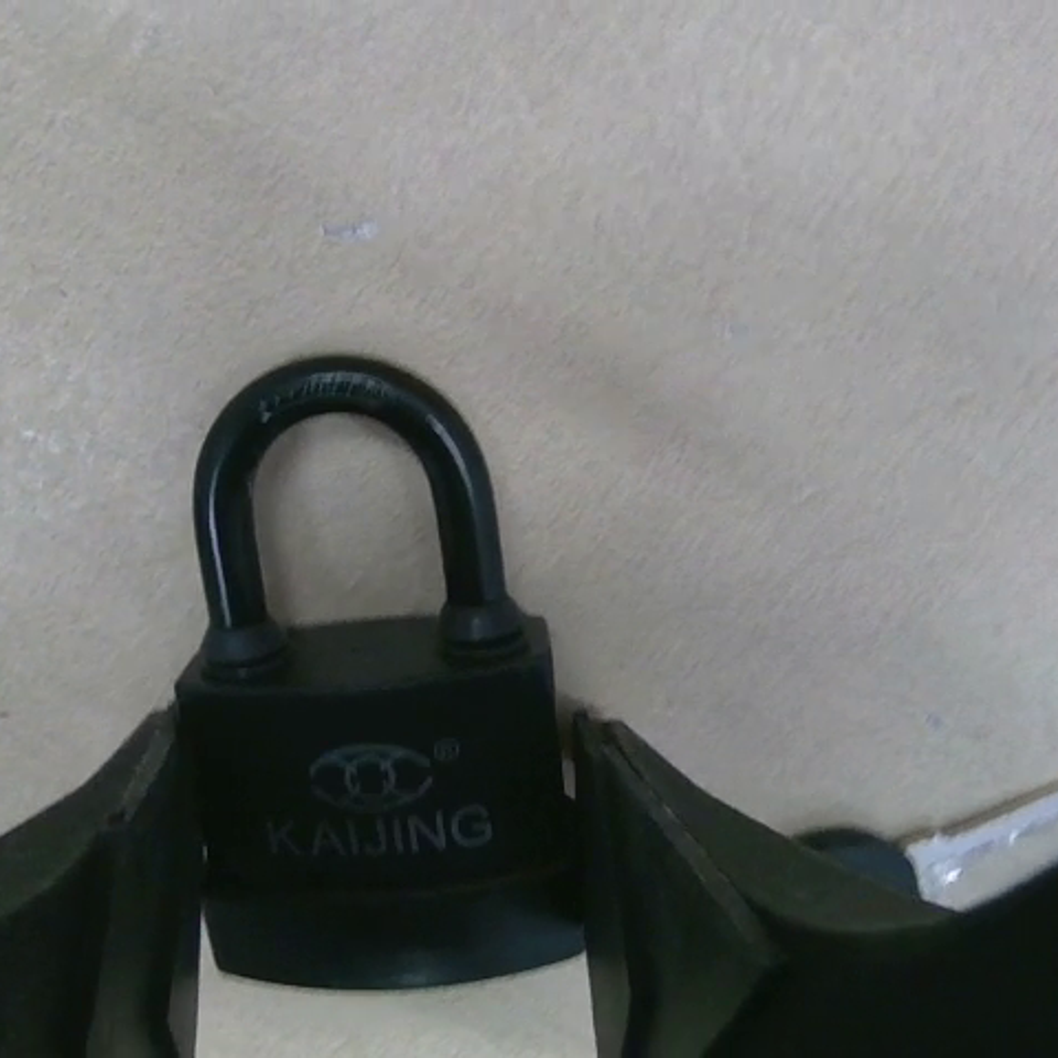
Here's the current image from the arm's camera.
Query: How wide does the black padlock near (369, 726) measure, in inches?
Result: 2.0 inches
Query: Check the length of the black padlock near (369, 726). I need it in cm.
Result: 8.7 centimeters
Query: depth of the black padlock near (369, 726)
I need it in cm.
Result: 12.8 centimeters
